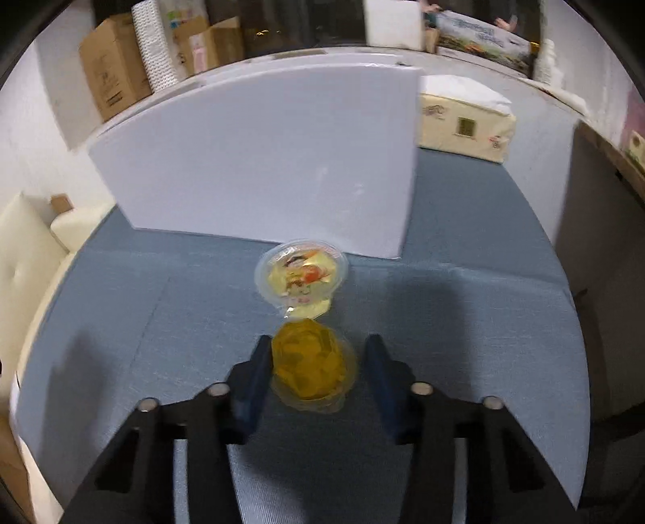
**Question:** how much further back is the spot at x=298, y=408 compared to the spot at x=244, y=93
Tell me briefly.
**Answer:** The spot at x=298, y=408 is farther by 24 millimeters.

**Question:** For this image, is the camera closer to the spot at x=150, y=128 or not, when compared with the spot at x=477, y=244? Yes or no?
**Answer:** yes

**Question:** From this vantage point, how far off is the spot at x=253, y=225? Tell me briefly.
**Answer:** The camera is 168 millimeters from the spot at x=253, y=225.

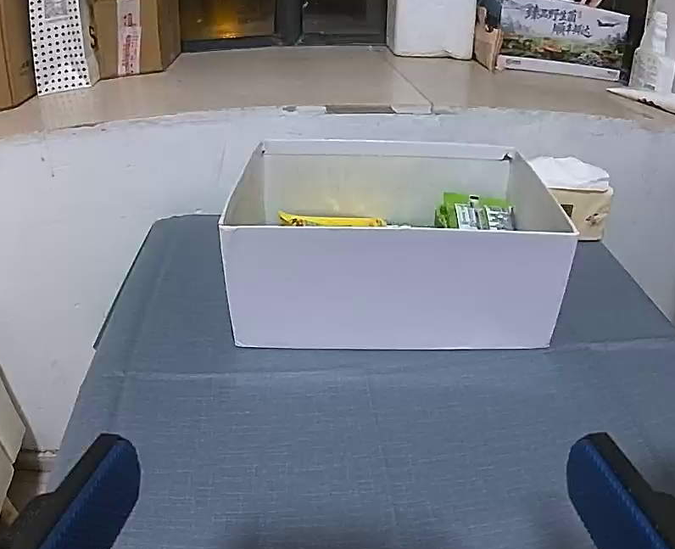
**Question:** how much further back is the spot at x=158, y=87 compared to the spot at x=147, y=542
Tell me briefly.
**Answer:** The spot at x=158, y=87 is farther by 482 millimeters.

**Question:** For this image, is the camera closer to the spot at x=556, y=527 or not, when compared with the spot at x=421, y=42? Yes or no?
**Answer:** yes

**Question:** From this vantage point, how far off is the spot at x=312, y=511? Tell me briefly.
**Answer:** The camera is 317 millimeters from the spot at x=312, y=511.

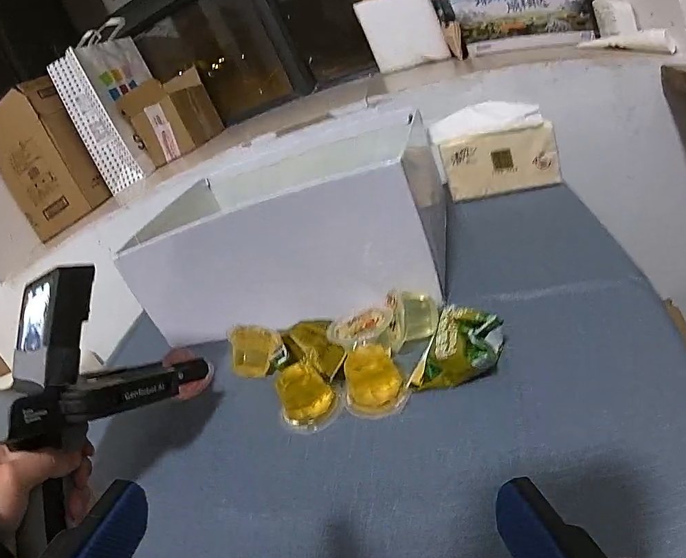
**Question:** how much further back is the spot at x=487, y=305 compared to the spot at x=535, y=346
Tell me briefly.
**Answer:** The spot at x=487, y=305 is farther by 51 millimeters.

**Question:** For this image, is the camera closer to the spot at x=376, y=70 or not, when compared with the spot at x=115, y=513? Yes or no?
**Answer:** no

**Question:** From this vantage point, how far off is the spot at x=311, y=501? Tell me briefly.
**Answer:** The camera is 212 millimeters from the spot at x=311, y=501.

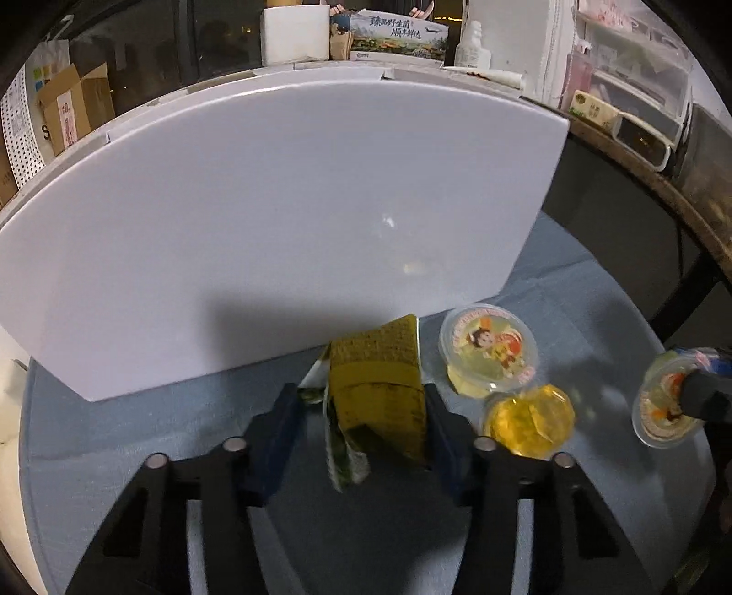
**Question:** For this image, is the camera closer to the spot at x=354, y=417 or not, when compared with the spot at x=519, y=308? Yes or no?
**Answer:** yes

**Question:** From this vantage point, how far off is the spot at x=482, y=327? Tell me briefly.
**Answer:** The camera is 120 millimeters from the spot at x=482, y=327.

